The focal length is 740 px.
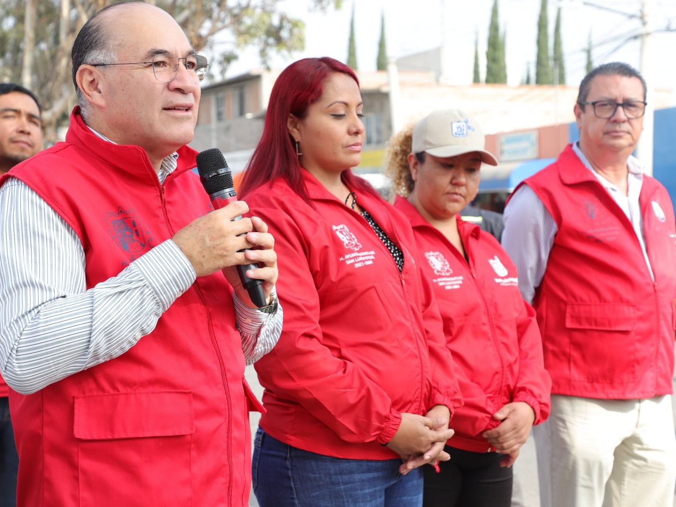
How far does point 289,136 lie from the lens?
2839 millimetres

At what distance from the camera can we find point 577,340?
11.4ft

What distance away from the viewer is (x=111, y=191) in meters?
1.85

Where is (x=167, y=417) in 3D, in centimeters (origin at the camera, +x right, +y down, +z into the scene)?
(-40, 39, 177)

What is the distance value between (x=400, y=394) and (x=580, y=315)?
1.32 meters

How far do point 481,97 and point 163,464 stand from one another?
120ft

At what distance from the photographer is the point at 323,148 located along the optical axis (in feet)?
9.15

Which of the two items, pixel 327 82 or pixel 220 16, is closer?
pixel 327 82

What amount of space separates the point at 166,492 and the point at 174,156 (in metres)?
0.94

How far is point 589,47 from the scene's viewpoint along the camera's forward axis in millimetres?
17923

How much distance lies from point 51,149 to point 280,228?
0.86m

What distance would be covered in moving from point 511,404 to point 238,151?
128 feet

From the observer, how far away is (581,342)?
3.47 meters

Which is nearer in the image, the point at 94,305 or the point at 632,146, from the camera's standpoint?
the point at 94,305

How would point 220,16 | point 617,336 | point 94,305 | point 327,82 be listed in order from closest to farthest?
point 94,305 → point 327,82 → point 617,336 → point 220,16

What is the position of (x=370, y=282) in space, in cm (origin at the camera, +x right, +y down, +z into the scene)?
(11, 10, 258)

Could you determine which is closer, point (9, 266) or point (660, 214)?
point (9, 266)

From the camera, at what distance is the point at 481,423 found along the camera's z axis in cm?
294

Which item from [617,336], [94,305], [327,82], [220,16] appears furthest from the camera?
[220,16]

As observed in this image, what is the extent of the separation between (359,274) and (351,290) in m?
0.06

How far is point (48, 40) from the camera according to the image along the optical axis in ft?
54.9

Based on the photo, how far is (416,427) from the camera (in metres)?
2.53

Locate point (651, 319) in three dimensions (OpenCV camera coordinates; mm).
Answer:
(1471, 310, 3450)
